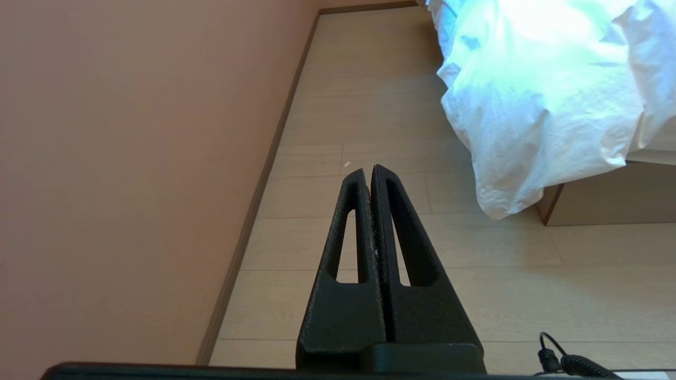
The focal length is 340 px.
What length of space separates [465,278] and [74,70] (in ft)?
2.91

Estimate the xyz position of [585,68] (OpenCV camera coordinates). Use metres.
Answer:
(0.413, -0.214, 0.574)

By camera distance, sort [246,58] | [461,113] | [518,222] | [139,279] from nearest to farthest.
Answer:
[139,279] → [461,113] → [518,222] → [246,58]

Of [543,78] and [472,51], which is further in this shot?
[472,51]

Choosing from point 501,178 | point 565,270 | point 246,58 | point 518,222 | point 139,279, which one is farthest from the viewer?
point 246,58

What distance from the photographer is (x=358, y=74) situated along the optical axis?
182.1cm

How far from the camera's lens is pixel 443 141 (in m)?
1.32

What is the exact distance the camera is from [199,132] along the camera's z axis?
0.80 metres

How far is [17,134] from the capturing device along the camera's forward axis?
15.36 inches

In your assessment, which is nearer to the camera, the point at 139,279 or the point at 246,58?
the point at 139,279

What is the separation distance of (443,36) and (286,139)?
0.70m

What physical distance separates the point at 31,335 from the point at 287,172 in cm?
92.4

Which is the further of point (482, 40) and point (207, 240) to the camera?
point (207, 240)

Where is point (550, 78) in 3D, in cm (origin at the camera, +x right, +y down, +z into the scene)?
(36.9, -20.4, 59.7)

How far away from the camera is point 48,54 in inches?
17.01

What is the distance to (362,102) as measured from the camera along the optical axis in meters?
1.60

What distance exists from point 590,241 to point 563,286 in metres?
0.18

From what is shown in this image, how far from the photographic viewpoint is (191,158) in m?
0.76

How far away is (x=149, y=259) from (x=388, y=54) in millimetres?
1772

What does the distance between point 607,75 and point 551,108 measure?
9.2 cm

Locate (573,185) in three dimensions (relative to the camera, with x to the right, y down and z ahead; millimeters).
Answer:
(590, -27, 863)

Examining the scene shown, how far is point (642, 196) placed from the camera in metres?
0.87

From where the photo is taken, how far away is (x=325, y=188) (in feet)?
3.87
